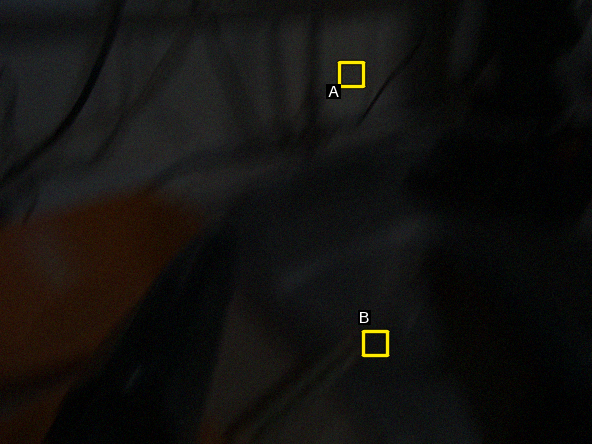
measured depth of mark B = 49.1 centimetres
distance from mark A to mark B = 45.8 centimetres
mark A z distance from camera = 66.3 centimetres
